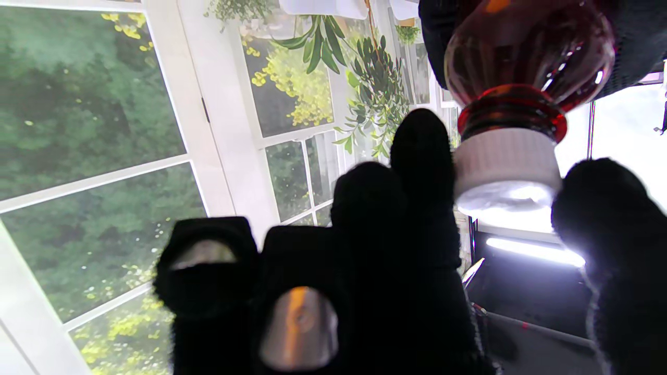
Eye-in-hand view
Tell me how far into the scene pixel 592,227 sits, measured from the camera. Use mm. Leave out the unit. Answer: 87
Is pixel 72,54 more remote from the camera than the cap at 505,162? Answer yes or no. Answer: yes
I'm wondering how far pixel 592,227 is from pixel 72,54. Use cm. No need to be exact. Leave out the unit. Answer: 50
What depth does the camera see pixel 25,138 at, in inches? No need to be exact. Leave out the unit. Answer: 12
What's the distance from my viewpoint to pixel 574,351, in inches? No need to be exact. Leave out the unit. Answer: 85
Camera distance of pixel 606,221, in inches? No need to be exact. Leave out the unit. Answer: 3
